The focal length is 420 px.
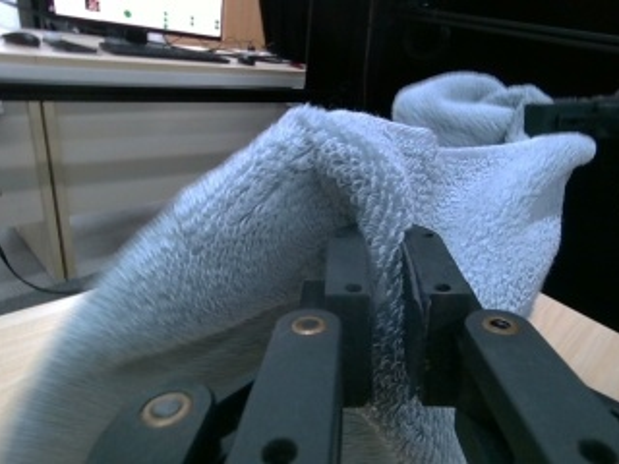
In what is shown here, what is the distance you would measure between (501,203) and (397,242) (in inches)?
3.06

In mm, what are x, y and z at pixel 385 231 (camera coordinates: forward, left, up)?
(111, -20, 0)

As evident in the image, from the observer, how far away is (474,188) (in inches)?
6.62

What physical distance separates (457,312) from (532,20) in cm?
111.4

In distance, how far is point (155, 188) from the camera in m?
1.642

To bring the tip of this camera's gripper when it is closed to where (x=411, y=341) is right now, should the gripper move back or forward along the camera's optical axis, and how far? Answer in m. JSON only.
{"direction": "back", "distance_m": 0.023}

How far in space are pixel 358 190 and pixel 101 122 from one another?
1492 millimetres

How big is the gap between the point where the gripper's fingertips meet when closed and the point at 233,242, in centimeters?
4.0

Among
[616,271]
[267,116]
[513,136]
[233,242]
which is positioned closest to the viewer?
[233,242]

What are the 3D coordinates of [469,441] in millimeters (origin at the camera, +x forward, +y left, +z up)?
(71, -28, -37)

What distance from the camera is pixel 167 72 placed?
125.7 centimetres

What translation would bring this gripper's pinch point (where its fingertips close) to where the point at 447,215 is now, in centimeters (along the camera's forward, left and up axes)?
(4.8, -3.6, 1.4)

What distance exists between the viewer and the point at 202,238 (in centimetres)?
12.0

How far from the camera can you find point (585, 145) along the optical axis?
0.597 feet

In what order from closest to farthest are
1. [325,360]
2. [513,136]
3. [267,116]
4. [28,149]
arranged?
[325,360] < [513,136] < [28,149] < [267,116]

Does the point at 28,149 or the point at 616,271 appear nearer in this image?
the point at 616,271

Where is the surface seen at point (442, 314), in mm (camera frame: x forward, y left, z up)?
(77, -25, -15)

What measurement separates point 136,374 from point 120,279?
0.028m

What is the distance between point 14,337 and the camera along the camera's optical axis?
396 millimetres

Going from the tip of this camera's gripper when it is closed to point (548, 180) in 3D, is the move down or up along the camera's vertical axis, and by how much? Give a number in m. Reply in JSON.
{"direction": "up", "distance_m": 0.029}

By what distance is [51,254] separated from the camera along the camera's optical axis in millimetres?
1469

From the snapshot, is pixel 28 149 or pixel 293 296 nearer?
pixel 293 296

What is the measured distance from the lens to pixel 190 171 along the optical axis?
1.725 metres

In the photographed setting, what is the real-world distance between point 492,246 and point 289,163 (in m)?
0.088

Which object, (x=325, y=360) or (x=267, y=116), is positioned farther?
(x=267, y=116)

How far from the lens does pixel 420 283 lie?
0.266 feet

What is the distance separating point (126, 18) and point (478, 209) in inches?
66.36
